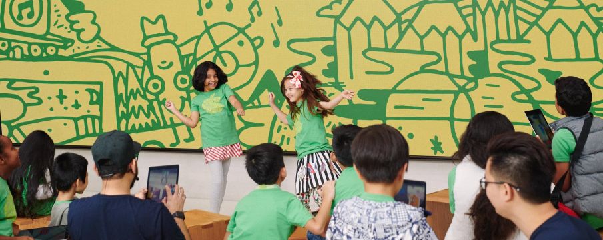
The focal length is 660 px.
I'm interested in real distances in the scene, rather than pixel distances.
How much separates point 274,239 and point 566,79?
167cm

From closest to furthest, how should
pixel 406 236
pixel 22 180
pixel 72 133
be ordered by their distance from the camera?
1. pixel 406 236
2. pixel 22 180
3. pixel 72 133

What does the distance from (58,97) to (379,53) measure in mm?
3237

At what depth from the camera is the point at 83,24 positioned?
20.6 ft

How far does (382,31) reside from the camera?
5301 millimetres

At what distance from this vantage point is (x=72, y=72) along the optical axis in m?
6.36

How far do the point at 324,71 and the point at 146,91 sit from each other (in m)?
1.79

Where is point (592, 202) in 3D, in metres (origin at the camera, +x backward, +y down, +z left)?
(-3.06, 0.38, -1.35)

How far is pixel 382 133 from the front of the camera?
6.51 ft

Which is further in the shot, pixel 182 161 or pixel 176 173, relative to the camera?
pixel 182 161

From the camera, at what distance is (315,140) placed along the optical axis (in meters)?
4.12

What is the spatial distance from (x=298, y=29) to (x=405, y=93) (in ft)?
3.47

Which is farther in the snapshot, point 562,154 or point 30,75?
point 30,75

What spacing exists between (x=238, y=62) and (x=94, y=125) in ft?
5.32

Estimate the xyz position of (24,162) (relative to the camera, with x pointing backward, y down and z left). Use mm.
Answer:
(-3695, 238, 1554)

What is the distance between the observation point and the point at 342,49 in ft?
17.8

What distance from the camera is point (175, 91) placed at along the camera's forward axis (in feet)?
19.9

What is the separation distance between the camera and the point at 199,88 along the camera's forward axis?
4945 millimetres

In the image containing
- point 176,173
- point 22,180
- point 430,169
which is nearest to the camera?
point 176,173

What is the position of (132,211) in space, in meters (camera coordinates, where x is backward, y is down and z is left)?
(-2.12, 0.29, 0.54)

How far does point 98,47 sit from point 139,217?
14.8 ft

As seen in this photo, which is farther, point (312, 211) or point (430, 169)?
point (430, 169)

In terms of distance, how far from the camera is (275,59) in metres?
5.69
